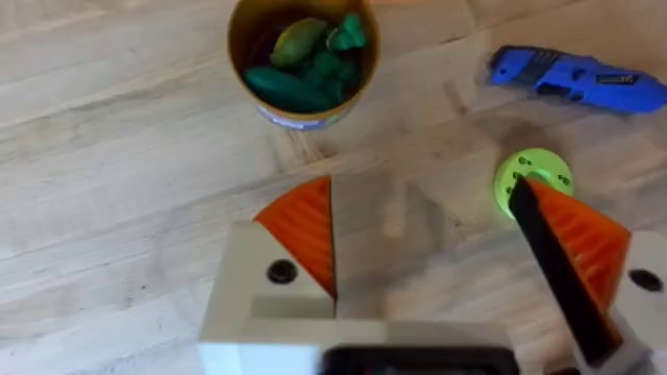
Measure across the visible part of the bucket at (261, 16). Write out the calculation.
Actual size ~ 13.9 cm
Opposite edges: (232, 65), (375, 65)
Apparent size = 375 - 232 = 143 px
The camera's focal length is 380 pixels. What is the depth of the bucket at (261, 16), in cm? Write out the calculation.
Distance from the camera = focal length * actual size / apparent size = 380 * 13.9 / 143 = 36.9 cm
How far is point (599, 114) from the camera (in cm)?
47.8
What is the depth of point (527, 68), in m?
0.43
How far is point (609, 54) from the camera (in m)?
0.48
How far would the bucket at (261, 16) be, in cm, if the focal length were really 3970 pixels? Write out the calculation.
Distance from the camera = focal length * actual size / apparent size = 3970 * 13.9 / 143 = 385.9 cm
